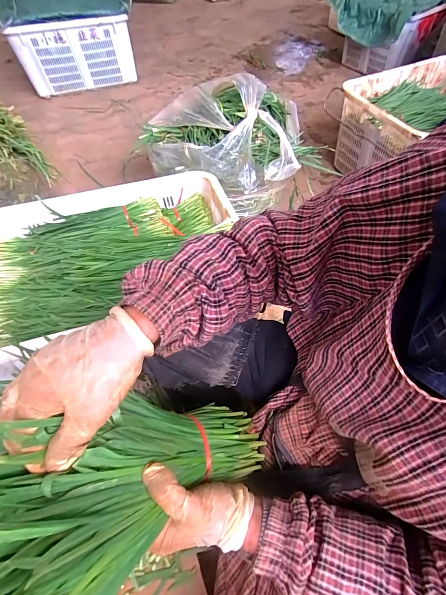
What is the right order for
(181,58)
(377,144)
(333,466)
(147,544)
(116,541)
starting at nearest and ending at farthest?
(116,541) → (147,544) → (333,466) → (377,144) → (181,58)

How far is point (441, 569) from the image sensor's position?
24.8 cm

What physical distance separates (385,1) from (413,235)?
6.483 ft

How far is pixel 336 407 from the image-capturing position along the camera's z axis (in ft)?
1.07

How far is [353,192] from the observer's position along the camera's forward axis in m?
0.27

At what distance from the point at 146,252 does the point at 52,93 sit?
1457 mm

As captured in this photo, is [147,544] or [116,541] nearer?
[116,541]

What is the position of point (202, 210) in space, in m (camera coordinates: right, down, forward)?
(-0.052, -0.237, 0.843)

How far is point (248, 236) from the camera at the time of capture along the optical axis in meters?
0.33

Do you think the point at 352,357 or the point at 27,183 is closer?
the point at 352,357

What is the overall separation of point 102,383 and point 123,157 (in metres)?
1.38

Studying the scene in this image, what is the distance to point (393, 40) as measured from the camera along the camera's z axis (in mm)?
1423

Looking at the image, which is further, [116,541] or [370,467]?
[370,467]

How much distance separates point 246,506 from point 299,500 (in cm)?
5.7

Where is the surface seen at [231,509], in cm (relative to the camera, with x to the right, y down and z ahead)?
(1.0, 20.4, 30.8)

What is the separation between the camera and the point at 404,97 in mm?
1046

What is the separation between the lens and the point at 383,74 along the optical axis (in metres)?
1.08

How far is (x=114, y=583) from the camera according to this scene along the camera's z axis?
23.9 centimetres

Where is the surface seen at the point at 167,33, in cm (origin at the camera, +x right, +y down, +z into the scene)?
(-36.3, -177.3, 206.3)

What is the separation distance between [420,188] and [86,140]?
1586 mm

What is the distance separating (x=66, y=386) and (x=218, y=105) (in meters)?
0.98

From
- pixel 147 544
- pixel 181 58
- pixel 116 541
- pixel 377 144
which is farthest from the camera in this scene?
pixel 181 58

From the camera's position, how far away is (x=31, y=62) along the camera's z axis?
146.7 centimetres
